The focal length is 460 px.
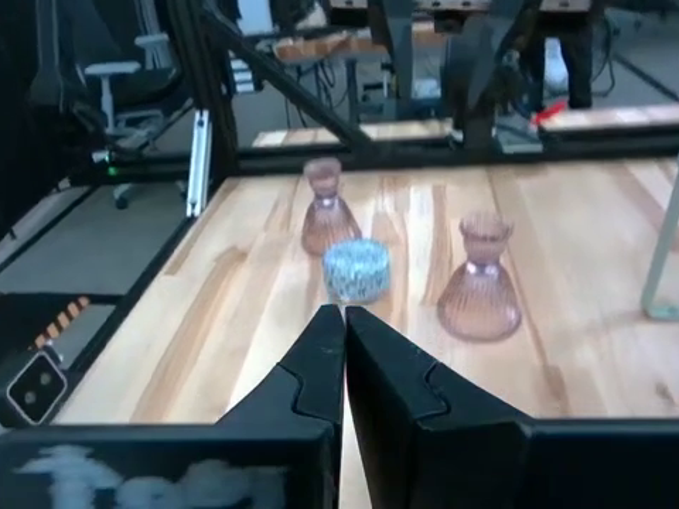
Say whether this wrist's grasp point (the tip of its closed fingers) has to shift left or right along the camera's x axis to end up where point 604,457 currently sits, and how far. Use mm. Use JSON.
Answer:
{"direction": "right", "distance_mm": 17}

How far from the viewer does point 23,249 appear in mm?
2341

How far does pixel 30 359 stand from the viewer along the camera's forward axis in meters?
0.331

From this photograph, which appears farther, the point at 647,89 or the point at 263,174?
the point at 647,89

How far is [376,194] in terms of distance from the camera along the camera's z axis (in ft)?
1.971

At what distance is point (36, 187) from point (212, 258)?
2.903 meters

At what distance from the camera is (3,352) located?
167.1 centimetres

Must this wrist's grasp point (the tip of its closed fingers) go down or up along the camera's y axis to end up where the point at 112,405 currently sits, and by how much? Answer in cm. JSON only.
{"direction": "down", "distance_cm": 10.3}

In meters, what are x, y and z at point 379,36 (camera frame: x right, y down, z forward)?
(0.030, -0.166, 0.351)

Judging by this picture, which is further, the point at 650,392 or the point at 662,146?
the point at 662,146

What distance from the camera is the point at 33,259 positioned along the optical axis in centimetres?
224.8

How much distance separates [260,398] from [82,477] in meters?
0.033

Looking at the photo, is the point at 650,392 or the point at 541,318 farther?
the point at 541,318

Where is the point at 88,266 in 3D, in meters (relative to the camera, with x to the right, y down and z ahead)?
(-1.217, 0.058, 2.142)

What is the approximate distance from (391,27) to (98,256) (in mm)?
2247

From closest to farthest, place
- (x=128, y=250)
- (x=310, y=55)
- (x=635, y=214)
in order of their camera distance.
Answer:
(x=635, y=214), (x=310, y=55), (x=128, y=250)

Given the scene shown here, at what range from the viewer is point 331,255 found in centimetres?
43.2

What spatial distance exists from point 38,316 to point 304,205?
5.724 ft

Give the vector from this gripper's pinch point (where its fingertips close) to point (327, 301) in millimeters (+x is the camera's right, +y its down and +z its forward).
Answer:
(-15, 27, 327)

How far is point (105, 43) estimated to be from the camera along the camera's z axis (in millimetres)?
2402

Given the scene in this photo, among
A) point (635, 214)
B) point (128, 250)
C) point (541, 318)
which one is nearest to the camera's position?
point (541, 318)

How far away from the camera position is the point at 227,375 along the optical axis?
0.372 metres

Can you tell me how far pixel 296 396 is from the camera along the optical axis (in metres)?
0.064

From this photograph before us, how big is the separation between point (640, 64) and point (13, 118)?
4307mm

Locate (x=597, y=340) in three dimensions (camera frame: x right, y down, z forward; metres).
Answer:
(0.200, 0.066, 0.371)

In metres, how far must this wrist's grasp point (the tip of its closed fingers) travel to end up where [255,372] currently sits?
0.284

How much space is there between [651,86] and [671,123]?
3144 millimetres
